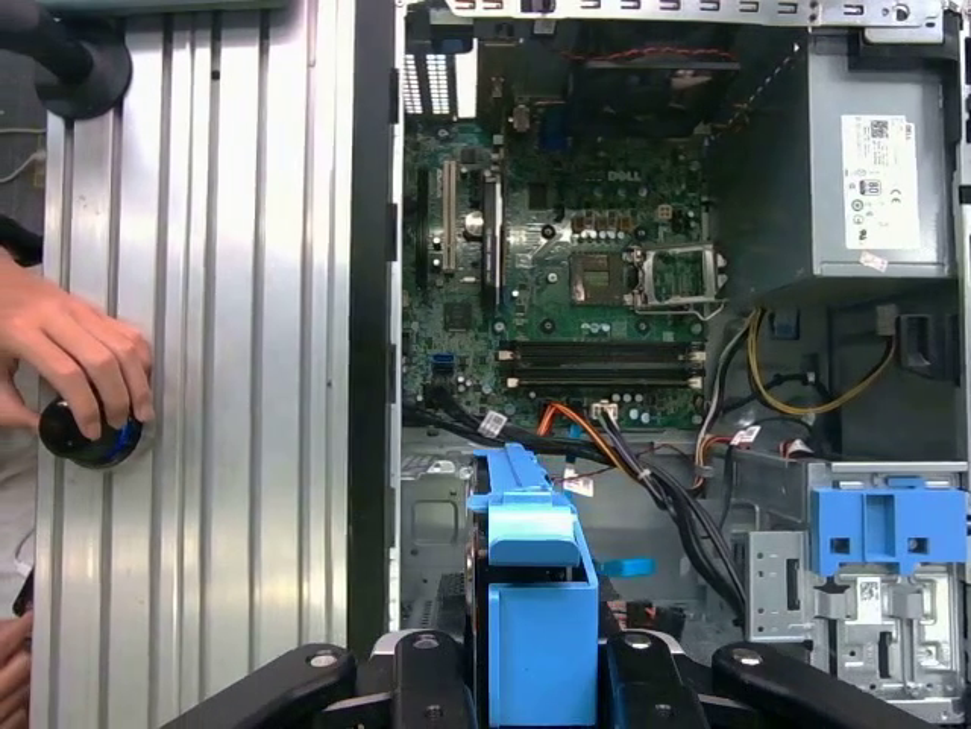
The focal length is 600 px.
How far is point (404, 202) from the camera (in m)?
0.473
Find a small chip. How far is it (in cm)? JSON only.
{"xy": [457, 318], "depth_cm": 47.2}
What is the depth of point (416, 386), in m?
0.466
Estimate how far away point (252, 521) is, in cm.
48.5
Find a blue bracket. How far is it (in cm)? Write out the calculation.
Position in the image: (905, 524)
Opposite edges: (887, 479), (890, 564)
Apparent size = √((890 − 887)² + (564 − 479)²) = 85 px
Real size ≈ 4.5 cm
Distance = focal length × real size / apparent size = 600 × 4.5 / 85 = 31.8 cm
